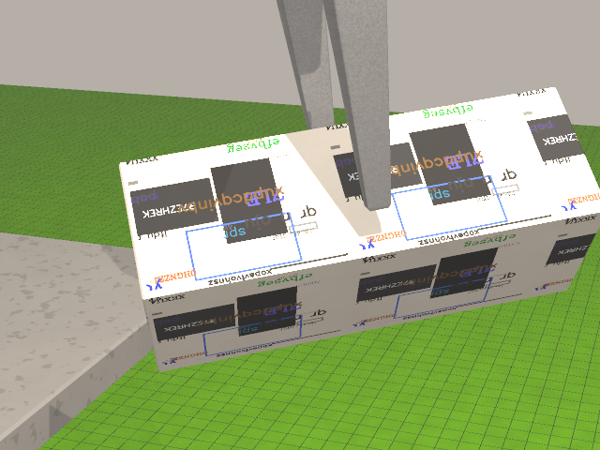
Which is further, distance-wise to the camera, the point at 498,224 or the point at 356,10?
the point at 498,224

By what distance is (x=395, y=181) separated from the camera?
0.484m

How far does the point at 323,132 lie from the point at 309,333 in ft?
0.314

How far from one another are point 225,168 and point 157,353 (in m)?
0.091

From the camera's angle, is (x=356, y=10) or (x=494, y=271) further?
(x=494, y=271)

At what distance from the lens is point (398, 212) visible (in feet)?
1.562

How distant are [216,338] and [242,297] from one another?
3.9cm

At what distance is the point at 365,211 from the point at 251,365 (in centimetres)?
210.5

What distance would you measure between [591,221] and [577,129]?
449.3 centimetres

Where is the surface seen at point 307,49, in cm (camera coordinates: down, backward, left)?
(-8.7, -54.5, -0.3)

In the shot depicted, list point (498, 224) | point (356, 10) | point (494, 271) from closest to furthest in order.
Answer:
point (356, 10)
point (498, 224)
point (494, 271)

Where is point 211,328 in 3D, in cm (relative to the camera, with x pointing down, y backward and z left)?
(4.6, -49.0, 4.0)

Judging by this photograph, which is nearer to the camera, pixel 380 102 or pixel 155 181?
pixel 380 102

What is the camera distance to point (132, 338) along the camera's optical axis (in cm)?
80.2

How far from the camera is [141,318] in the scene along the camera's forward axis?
2.701ft

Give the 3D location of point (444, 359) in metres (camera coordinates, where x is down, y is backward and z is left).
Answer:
(0.316, -2.576, -0.340)

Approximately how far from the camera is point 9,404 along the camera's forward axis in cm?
69.1

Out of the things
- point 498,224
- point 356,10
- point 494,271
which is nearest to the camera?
point 356,10

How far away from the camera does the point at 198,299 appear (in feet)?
1.519

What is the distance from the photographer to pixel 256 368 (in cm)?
253.0

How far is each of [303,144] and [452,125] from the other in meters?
0.069

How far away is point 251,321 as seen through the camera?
493 millimetres

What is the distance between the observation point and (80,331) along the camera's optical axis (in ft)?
2.625
